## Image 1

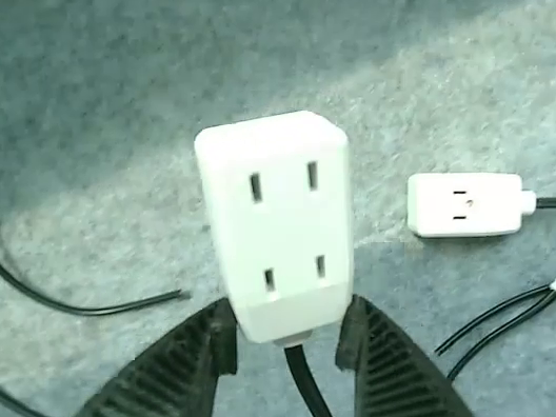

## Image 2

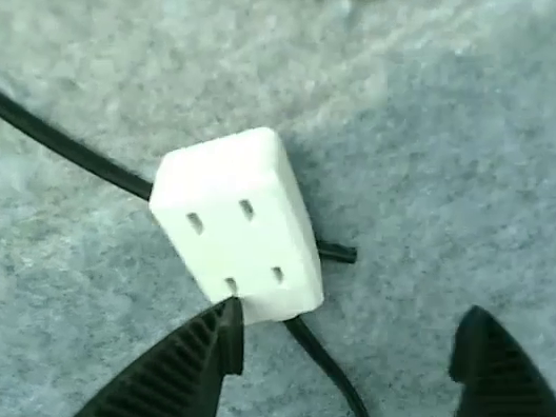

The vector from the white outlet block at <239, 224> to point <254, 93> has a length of 0.03 meters.
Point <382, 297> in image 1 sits 0.24 meters from the camera.
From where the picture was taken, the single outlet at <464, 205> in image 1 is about 0.23 meters away.
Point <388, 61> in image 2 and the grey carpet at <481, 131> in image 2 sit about 0.03 meters from each other.
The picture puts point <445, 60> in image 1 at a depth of 0.24 meters.
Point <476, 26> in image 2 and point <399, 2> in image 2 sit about 0.02 meters from each other.
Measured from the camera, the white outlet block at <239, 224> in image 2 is 0.11 meters away.
